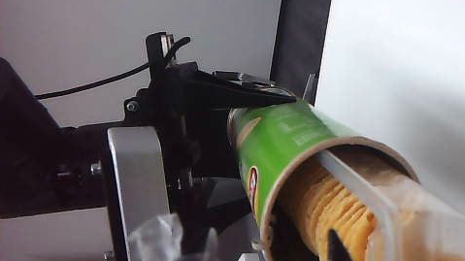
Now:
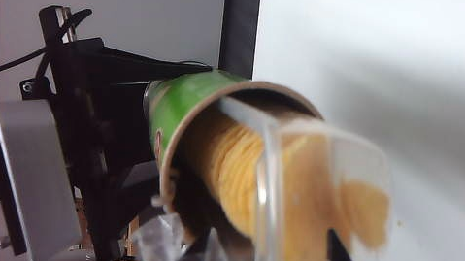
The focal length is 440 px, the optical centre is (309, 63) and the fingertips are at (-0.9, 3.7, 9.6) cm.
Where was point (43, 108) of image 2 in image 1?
[151, 136]
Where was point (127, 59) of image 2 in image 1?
[220, 86]
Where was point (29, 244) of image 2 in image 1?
[130, 260]
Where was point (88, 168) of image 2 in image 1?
[178, 185]
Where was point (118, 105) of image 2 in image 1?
[206, 125]
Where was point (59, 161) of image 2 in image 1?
[162, 186]
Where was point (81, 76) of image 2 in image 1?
[180, 100]
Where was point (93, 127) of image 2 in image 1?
[185, 148]
